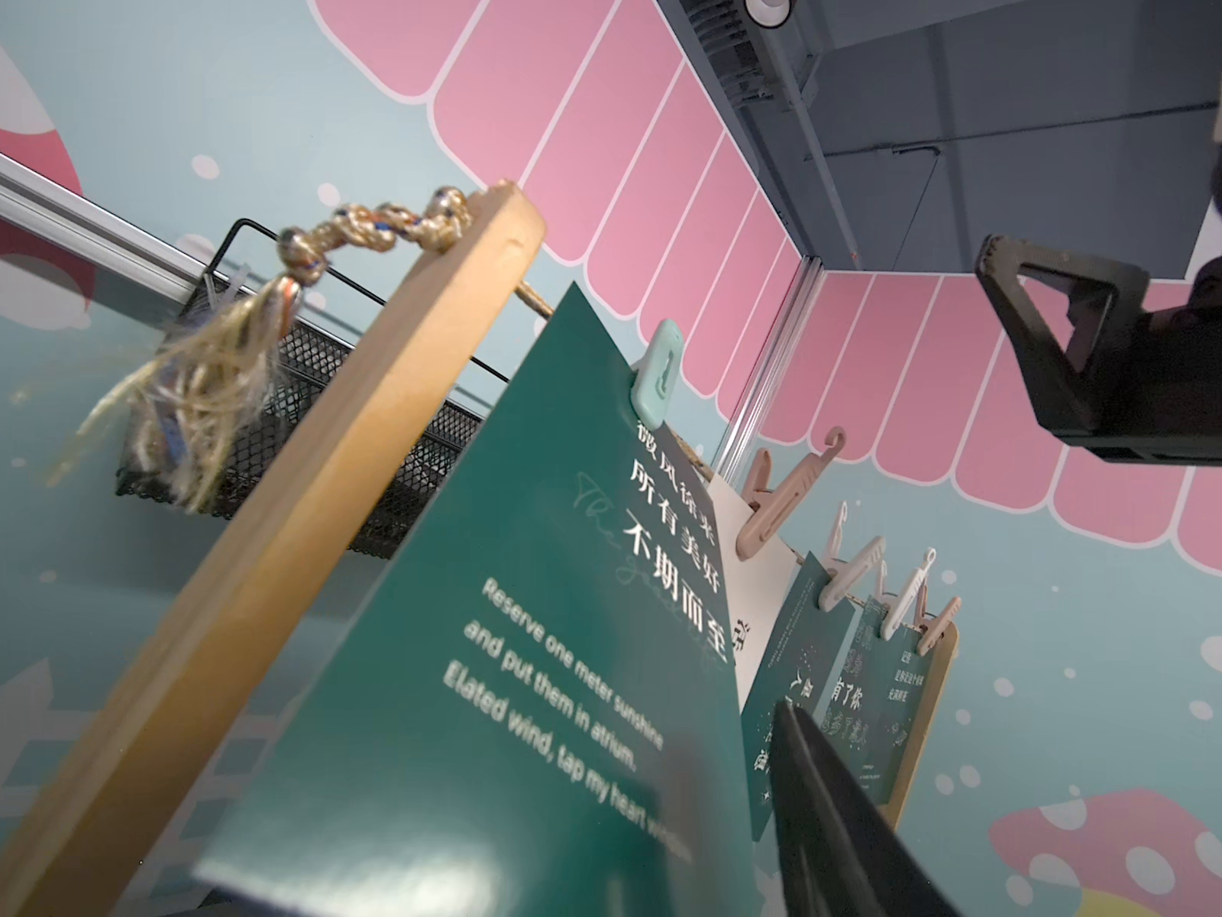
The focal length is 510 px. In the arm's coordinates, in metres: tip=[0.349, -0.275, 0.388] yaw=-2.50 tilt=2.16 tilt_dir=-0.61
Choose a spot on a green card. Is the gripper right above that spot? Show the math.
Green card: at (507, 762)
Spot straight below the gripper: (632, 778)
Gap right in the image ≈ -0.020 m
Gap up in the image ≈ -0.021 m (measured in the arm's xy plane; from this camera angle, the point appears above the landing spot)
Image right, in the arm's axes = (cos(yaw), sin(yaw)) = (cos(-2.50), sin(-2.50)) = (-0.801, -0.598)
Image up, in the arm's axes = (-sin(yaw), cos(yaw)) = (0.598, -0.801)
Move = gap right × image right + gap up × image up = -0.020 × (-0.801, -0.598) + (-0.021) × (0.598, -0.801) = (0.003, 0.029) m
Goal = tip + move = (0.349, -0.275) + (0.003, 0.029) = (0.352, -0.246) m
Length of the move = √(0.003² + 0.029²) = 0.029 m
Lined up (within 0.02 m)? 0.029 ≥ 0.02, so no
